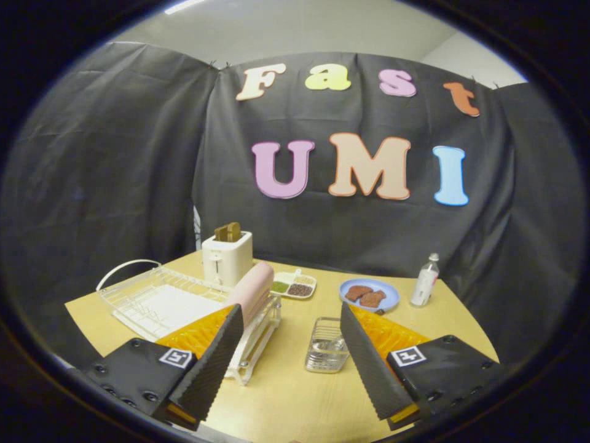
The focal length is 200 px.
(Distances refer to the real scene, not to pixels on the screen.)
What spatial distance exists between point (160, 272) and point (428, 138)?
48.30 inches

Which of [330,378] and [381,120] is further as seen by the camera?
[381,120]

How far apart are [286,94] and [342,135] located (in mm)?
425

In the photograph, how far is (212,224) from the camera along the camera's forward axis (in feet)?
3.444

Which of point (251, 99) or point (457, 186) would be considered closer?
point (457, 186)

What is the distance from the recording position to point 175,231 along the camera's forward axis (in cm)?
89.9

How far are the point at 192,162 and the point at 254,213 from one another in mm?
478

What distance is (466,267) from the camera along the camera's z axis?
65.0 centimetres

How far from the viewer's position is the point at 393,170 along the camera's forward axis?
765 mm

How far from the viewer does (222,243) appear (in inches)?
22.75

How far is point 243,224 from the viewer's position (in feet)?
3.363

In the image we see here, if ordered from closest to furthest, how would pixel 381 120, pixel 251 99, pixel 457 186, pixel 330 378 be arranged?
pixel 330 378
pixel 457 186
pixel 381 120
pixel 251 99

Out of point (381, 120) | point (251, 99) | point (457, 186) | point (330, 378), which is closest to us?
point (330, 378)

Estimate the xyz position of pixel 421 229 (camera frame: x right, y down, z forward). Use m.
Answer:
(0.539, 0.032, 0.741)

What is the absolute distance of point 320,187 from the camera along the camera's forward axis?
2.894 ft

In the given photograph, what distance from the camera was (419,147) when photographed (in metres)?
0.710

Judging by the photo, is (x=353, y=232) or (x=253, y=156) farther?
(x=253, y=156)

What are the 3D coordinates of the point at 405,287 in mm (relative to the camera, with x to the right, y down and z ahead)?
(405, 270, 619)

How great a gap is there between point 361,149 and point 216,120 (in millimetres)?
792

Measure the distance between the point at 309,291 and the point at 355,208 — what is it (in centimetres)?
45.8

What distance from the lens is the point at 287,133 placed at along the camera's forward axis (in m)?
0.898

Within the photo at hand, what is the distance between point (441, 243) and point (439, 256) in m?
0.068

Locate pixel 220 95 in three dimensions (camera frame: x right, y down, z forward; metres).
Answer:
(-0.441, -0.865, 0.906)
